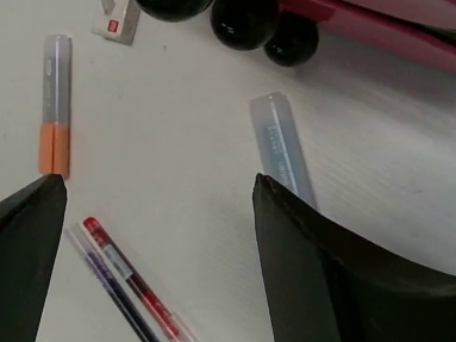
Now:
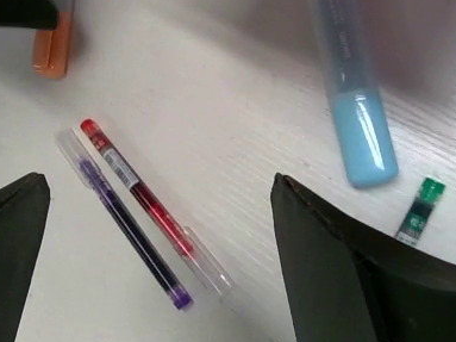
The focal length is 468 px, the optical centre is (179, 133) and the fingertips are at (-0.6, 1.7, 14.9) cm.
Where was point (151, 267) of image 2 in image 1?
out of view
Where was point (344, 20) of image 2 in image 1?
[281, 150]
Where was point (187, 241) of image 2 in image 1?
[174, 325]
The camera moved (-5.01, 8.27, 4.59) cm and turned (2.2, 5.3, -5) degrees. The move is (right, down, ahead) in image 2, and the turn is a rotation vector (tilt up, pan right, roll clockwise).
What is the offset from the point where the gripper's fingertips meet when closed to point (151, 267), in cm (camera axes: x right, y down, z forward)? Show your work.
In image 1: out of view, so can't triangulate
Depth by eye ≈ 27.9 cm
Right of the camera = (x − centre x) × depth ÷ focal length = (151 − 179) × 27.9 ÷ 468 = -1.7 cm
Down from the camera = (y − centre y) × depth ÷ focal length = (267 − 133) × 27.9 ÷ 468 = 8.0 cm
Offset = (right, down, depth) − fingertips = (-1.7, 8.0, 27.9) − (-0.6, 1.7, 14.9) = (-1.1, 6.3, 13.0) cm
Between the fingers? no
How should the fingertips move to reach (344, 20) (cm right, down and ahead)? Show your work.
In image 1: (281, 150)
Lens distortion: small
With the camera's turn undone = (281, 150) rotated by (-2.2, -5.3, 5) degrees = (234, 174)
Shift in y = 174 − 20 = 154 px
Pixels from centre = 174 − 133 = 41 px
Depth = (focal length × move down − pixels from centre × move ahead) ÷ shift = (468 × 8.27 − 41 × 4.59) ÷ 154 = (3870.36 − 188.19) ÷ 154 = 3682.17 ÷ 154 = 23.9 cm
Right of the camera = (x − centre x) × depth ÷ focal length = (344 − 179) × 23.9 ÷ 468 = 8.4 cm
Down from the camera = (y − centre y) × depth ÷ focal length = (20 − 133) × 23.9 ÷ 468 = -5.8 cm
Offset = (right, down, depth) − fingertips = (8.4, -5.8, 23.9) − (-0.6, 1.7, 14.9) = (9.0, -7.5, 9.0) cm
Between the fingers? no
